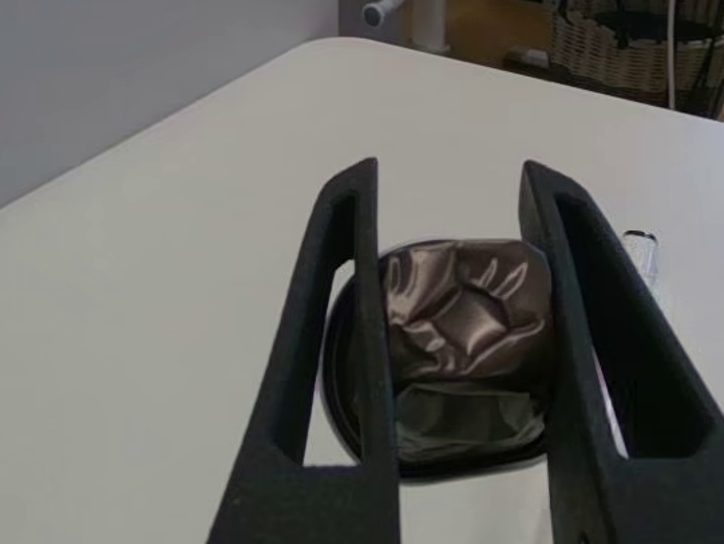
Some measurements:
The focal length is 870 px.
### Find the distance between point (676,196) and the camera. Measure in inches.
14.1in

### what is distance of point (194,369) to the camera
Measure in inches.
11.0in

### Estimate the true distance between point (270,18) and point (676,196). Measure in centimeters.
23.5cm

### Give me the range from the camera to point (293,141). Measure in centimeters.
40.7cm

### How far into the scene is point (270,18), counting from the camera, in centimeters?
46.4cm

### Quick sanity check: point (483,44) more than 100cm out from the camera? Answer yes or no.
yes

